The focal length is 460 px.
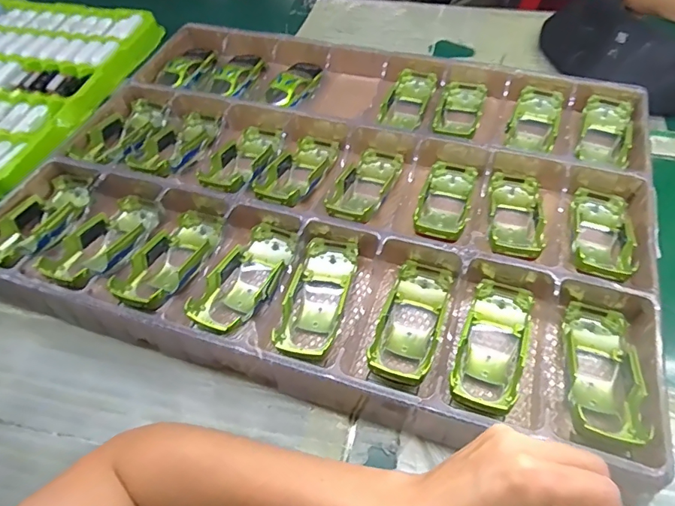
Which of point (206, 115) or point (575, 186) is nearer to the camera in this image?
point (575, 186)

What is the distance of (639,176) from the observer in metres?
0.46

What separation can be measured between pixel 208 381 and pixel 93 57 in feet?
1.86

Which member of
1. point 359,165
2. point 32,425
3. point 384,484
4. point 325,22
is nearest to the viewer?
point 384,484

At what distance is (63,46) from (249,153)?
1.297ft

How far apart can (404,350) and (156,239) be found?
0.27m

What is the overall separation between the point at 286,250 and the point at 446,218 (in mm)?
175

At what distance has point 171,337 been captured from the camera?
1.347ft

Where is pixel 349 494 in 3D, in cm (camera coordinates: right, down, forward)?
(0.7, 13.4, 25.9)

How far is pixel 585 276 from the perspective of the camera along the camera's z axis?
398mm

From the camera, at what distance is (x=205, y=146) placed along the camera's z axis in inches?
22.65

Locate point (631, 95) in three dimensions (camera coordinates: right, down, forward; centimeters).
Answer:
(35.8, -19.2, 53.7)

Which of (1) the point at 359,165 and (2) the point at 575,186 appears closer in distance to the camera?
(2) the point at 575,186

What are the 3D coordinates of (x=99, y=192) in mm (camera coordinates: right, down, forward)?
(-265, -68, 527)

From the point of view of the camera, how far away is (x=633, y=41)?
0.57m

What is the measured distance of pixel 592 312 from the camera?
1.352 ft

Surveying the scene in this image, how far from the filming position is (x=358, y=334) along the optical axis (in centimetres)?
42.3

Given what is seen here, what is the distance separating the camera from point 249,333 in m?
0.39

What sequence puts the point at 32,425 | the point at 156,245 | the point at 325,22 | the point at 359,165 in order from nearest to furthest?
the point at 32,425 → the point at 156,245 → the point at 359,165 → the point at 325,22

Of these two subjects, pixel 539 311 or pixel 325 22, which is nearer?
pixel 539 311

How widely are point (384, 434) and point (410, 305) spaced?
0.393 feet

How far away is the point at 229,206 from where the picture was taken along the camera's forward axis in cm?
47.5

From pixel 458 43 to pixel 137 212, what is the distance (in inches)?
20.84
